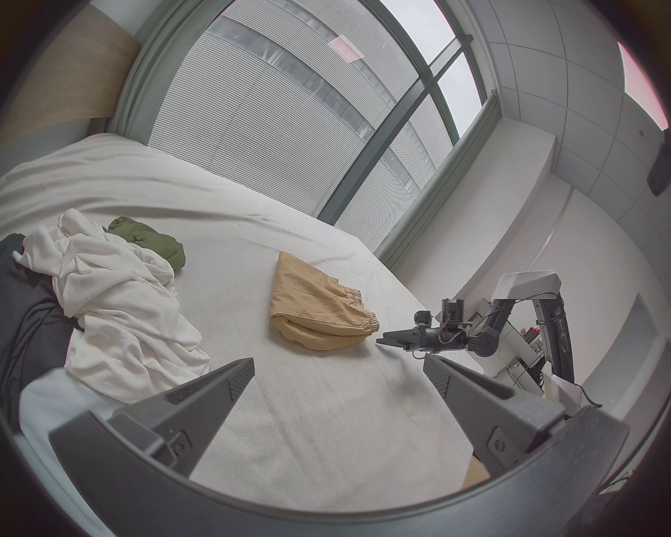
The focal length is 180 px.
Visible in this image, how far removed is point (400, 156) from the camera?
54.10 inches

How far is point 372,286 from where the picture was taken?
798 millimetres

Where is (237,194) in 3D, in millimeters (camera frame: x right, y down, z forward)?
(-444, -342, 737)

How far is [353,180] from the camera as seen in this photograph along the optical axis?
4.381 ft

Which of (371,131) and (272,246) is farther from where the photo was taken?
(371,131)

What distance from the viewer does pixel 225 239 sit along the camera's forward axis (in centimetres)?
41.3

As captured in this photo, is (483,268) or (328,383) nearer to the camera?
(328,383)

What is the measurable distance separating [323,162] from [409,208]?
39.90 inches

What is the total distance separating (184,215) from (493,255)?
242.4cm

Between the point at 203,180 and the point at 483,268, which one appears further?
the point at 483,268

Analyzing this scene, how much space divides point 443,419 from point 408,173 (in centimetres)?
179.8

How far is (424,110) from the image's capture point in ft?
3.89

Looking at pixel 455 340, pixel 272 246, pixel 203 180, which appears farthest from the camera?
pixel 203 180

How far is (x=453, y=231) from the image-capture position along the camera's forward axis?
1777 millimetres

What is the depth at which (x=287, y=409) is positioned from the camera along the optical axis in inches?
7.89

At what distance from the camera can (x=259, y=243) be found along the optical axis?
0.50 meters

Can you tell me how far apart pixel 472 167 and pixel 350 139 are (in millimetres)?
1592

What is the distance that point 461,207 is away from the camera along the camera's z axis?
1728 mm

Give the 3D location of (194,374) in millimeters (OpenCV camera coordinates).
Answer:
(-153, 116, 150)

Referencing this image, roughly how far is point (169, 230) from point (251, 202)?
504 millimetres

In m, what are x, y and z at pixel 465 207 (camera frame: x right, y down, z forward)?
(1.467, -0.690, 1.702)

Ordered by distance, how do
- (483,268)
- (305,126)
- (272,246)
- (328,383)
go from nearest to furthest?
(328,383) < (272,246) < (305,126) < (483,268)

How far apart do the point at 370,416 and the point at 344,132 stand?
153.3 centimetres
